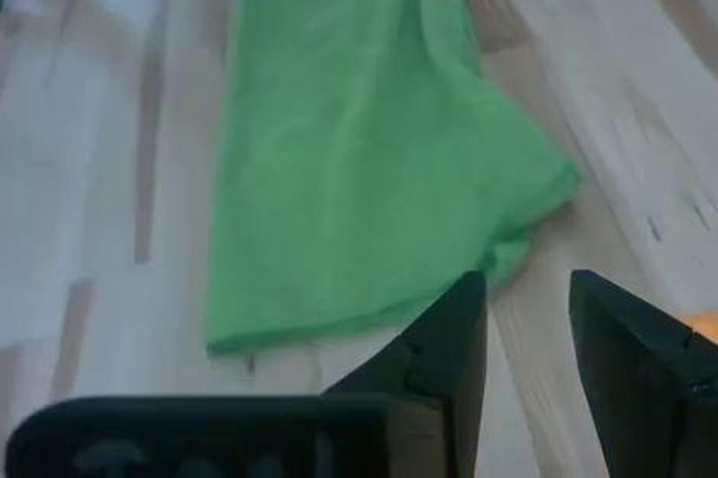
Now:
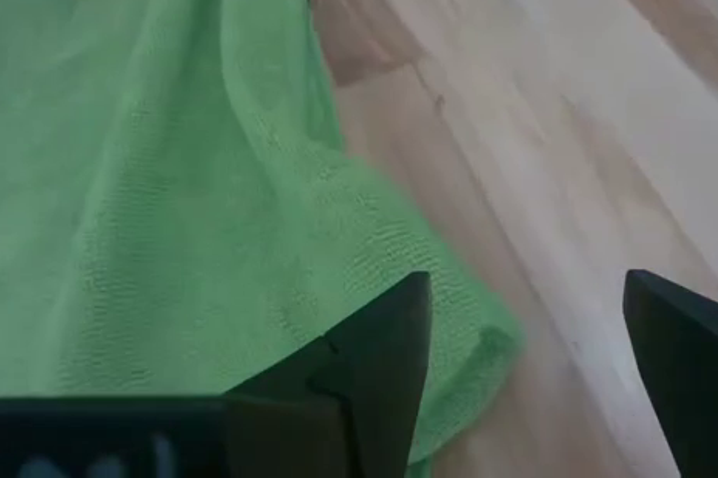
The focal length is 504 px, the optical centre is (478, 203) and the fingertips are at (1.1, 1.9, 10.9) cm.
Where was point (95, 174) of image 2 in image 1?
[349, 91]
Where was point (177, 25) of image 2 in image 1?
[394, 11]
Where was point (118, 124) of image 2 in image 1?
[366, 65]
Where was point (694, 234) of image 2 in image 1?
[690, 153]
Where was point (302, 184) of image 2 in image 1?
[473, 98]
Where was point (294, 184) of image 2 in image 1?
[470, 99]
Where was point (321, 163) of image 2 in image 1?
[481, 86]
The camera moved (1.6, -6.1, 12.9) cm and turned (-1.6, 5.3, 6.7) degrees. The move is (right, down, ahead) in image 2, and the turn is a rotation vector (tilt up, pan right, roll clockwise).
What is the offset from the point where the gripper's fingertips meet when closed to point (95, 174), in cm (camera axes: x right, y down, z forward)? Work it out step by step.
In image 1: (349, 91)
Lens distortion: small
With the camera's turn undone = (349, 91) rotated by (1.6, -5.3, -6.7) degrees = (283, 92)
Disparity in x = 283 - 95 = 188 px
Pixels from centre = 283 - 478 = -195 px
Depth = (focal length * move right - pixels from centre * move ahead) / disparity = (504 * 1.6 - (-195) * 12.9) / 188 = (806.4 - (-2515.5)) / 188 = 3321.9 / 188 = 17.7 cm
Right of the camera ≈ -13.6 cm
Down from the camera ≈ -1.1 cm
Offset = (right, down, depth) - fingertips = (-13.6, -1.1, 17.7) - (1.1, 1.9, 10.9) = (-14.7, -3.0, 6.8) cm
Would closing now pinch that exact spot? no
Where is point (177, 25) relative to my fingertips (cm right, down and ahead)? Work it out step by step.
In image 1: (394, 11)
Lens distortion: small
With the camera's turn undone = (394, 11) rotated by (1.6, -5.3, -6.7) degrees = (320, 5)
Disparity in x = 320 - 177 = 143 px
Pixels from centre = 320 - 478 = -158 px
Depth = (focal length * move right - pixels from centre * move ahead) / disparity = (504 * 1.6 - (-158) * 12.9) / 143 = (806.4 - (-2038.2)) / 143 = 2844.6 / 143 = 19.9 cm
Right of the camera ≈ -12.1 cm
Down from the camera ≈ -7.1 cm
Offset = (right, down, depth) - fingertips = (-12.1, -7.1, 19.9) - (1.1, 1.9, 10.9) = (-13.2, -9.0, 9.0) cm
Would closing now pinch that exact spot? no
